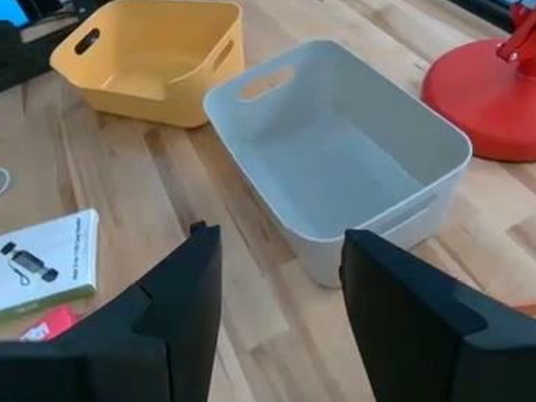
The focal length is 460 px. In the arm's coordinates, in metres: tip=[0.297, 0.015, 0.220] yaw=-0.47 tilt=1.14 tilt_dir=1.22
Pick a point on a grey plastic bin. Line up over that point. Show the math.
Grey plastic bin: pixel (333, 169)
Where the gripper would land: below the picture
Error right in the picture: about 0.013 m
Error up in the picture: about 0.228 m
Picture right, in the arm's axes = (cos(yaw), sin(yaw)) = (cos(-0.47), sin(-0.47)) = (0.892, -0.453)
Picture up, in the arm's axes = (-sin(yaw), cos(yaw)) = (0.453, 0.892)
Move = error right * picture right + error up * picture up = 0.013 * (0.892, -0.453) + 0.228 * (0.453, 0.892) = (0.115, 0.197) m
New position = tip + move = (0.297, 0.015) + (0.115, 0.197) = (0.412, 0.212) m
Length of the move = sqrt(0.115^2 + 0.197^2) = 0.228 m
Lined up before moving (within 0.02 m)? 0.228 >= 0.02, so no
